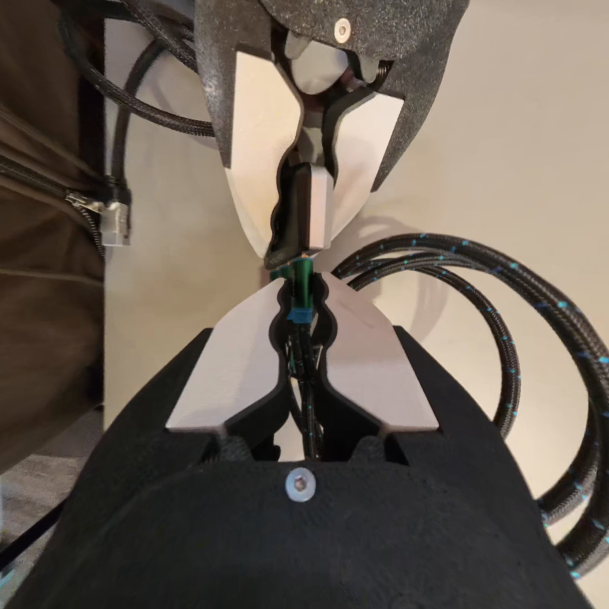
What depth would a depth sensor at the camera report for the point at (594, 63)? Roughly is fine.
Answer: Close to 7 inches.
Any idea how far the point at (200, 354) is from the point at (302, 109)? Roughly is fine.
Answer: About 4 inches apart.
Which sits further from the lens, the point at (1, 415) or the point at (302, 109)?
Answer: That would be the point at (1, 415).
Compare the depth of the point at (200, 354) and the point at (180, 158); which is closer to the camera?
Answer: The point at (200, 354) is nearer.
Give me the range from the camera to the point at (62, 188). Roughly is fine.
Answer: 8 inches.
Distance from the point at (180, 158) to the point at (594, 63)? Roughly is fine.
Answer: About 12 inches.
